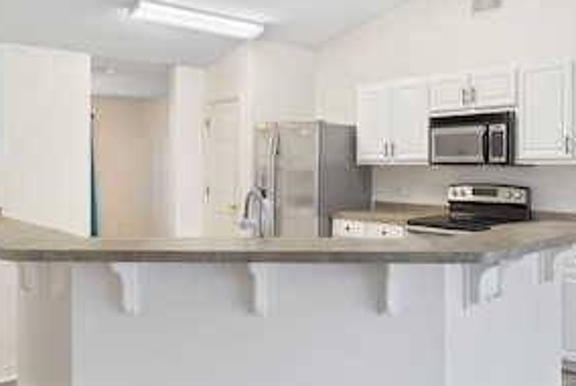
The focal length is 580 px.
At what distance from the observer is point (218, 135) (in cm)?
631

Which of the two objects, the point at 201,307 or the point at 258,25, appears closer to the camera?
the point at 201,307

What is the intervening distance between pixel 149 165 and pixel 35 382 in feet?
21.7

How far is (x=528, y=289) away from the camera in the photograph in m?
2.53

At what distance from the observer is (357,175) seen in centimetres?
561

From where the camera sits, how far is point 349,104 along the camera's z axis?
230 inches

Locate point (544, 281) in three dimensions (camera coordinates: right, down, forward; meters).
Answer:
(1.20, 0.41, 2.62)

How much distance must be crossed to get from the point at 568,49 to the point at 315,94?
9.08ft

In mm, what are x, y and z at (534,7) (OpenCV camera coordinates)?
(1897, -1424, 4239)

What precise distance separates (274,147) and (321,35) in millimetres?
1261

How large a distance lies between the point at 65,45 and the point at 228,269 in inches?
154

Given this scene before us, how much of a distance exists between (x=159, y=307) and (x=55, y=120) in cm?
266

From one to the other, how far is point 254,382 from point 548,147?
2.73m

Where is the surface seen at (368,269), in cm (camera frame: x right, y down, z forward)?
(30, 28, 214)

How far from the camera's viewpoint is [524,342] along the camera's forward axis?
2.52 m

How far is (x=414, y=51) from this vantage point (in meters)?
5.14

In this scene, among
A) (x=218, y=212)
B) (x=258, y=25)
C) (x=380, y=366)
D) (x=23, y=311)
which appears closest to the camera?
(x=380, y=366)

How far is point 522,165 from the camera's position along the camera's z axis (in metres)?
4.35

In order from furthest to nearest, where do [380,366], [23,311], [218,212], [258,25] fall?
[218,212] > [258,25] > [23,311] > [380,366]

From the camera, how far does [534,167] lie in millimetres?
4358

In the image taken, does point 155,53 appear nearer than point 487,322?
No

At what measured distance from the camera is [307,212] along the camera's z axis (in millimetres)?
5350

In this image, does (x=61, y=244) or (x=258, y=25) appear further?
(x=258, y=25)
